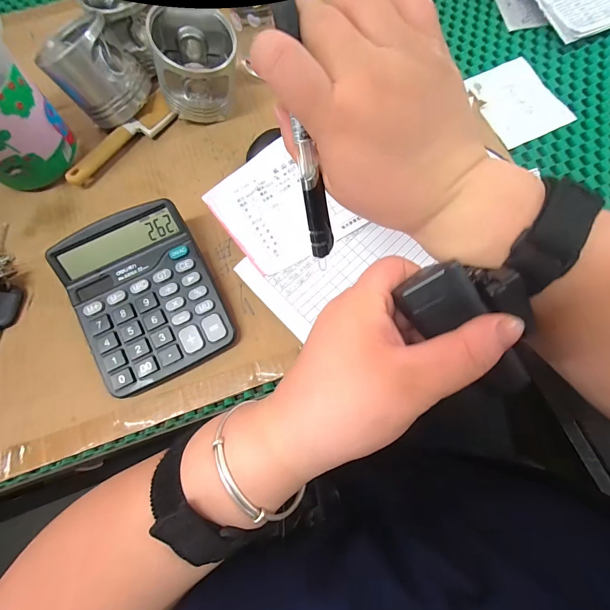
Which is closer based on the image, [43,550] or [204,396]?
[43,550]

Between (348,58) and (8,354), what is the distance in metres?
0.37

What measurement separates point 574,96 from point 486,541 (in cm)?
46.4

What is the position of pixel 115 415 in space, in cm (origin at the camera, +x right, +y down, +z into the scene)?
(-16.4, 9.5, 26.6)

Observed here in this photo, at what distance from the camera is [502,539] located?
155 millimetres

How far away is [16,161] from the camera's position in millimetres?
292

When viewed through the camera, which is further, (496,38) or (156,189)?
(496,38)

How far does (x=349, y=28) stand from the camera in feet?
0.46

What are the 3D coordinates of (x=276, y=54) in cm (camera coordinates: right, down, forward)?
(-1.3, -11.1, 13.5)

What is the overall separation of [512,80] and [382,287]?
0.38 meters

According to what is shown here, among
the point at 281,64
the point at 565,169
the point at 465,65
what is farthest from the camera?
the point at 465,65

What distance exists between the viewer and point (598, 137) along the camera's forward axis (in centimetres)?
33.5

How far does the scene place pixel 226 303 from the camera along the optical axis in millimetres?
289

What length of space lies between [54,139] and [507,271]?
416 millimetres

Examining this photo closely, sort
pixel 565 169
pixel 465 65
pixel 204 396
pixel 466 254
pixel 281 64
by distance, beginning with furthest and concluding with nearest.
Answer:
pixel 465 65 > pixel 565 169 > pixel 204 396 > pixel 466 254 > pixel 281 64

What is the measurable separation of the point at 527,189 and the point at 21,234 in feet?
1.43

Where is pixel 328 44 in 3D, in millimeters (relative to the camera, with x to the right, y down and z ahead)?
(11, -121, 142)

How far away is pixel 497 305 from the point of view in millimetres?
138

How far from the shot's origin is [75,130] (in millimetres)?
364

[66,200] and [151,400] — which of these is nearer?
[151,400]

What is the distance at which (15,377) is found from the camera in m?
0.28

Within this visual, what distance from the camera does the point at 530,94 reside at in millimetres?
350

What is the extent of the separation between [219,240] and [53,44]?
0.26m
